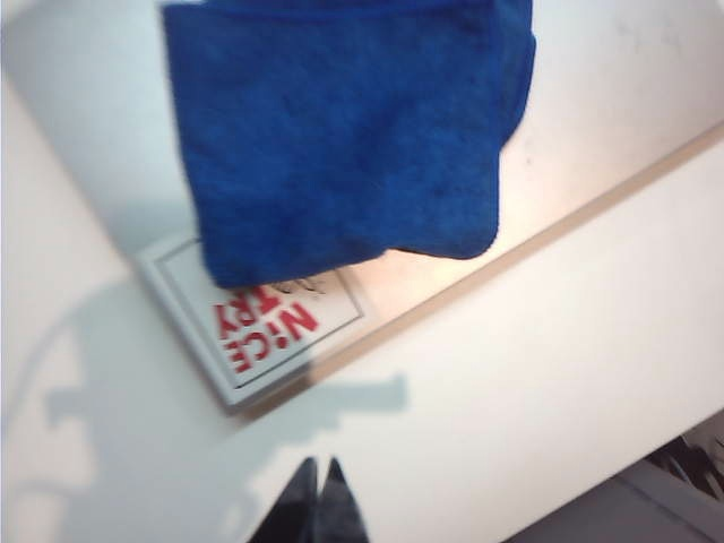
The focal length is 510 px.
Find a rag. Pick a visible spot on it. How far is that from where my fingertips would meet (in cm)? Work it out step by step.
Where the fingertips would meet: pixel (321, 478), depth ≈ 9.5 cm
Rag: pixel (341, 126), depth ≈ 23.6 cm
Ahead = object depth − fingertip depth = 23.6 − 9.5 = 14.1 cm
Right of the fingertips ≈ -0.5 cm
Down from the fingertips ≈ -10.5 cm
Total distance = √(ahead² + right² + down²) = √(14.1² + (-0.5)² + (-10.5)²) = 17.6 cm
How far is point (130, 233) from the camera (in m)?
0.265
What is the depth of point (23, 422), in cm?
29.3
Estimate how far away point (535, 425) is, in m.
0.289
